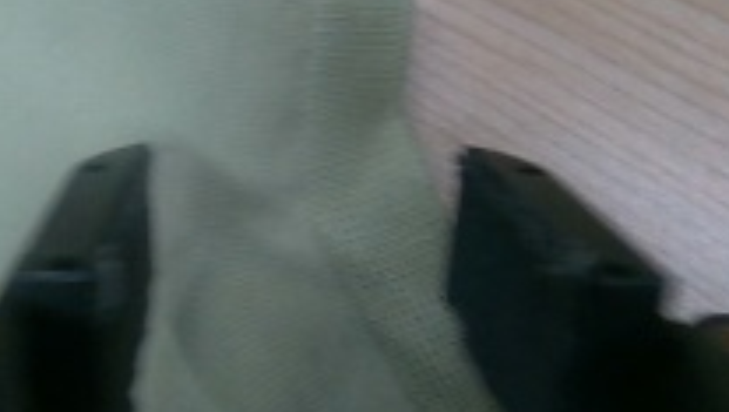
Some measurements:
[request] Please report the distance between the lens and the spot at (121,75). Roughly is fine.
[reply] 11 centimeters.
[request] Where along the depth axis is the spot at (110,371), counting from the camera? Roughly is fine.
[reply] 7 centimeters.
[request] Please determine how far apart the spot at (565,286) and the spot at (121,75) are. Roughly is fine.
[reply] 7 centimeters.
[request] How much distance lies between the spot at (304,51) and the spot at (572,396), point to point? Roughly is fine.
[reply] 6 centimeters.
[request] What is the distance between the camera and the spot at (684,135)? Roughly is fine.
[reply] 13 centimeters.
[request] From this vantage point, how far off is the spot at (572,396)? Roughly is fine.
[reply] 8 centimeters.
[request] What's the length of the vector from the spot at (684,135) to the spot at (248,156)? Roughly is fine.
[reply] 7 centimeters.
